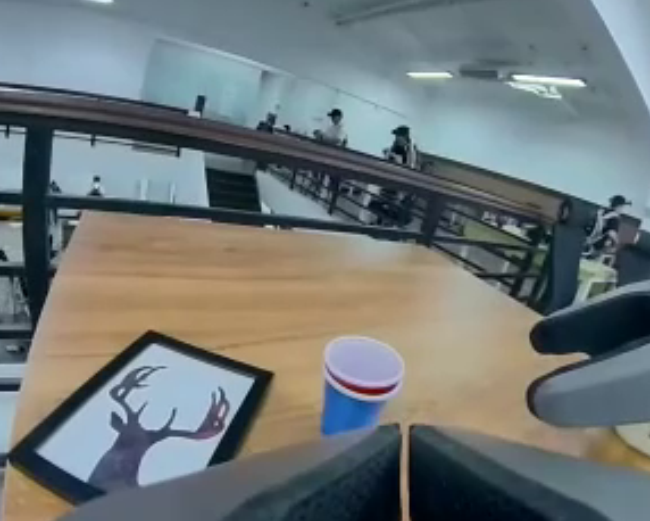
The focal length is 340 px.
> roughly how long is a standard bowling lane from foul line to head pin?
60 feet, about 18.3 m
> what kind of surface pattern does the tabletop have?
It has a light brown wood grain.
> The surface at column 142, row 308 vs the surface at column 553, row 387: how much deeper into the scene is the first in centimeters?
approx. 30.7 cm
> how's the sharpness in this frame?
A bit soft and blurry
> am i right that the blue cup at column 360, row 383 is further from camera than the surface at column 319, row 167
no
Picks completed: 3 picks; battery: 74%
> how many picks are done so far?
3 picks
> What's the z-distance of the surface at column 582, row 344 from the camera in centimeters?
approx. 19.5 cm
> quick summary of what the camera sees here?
A wooden table with a framed deer picture and a stack of nested cups, with gripper fingers in the foreground and a railing and people behind.
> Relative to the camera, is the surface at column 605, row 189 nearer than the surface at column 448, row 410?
no
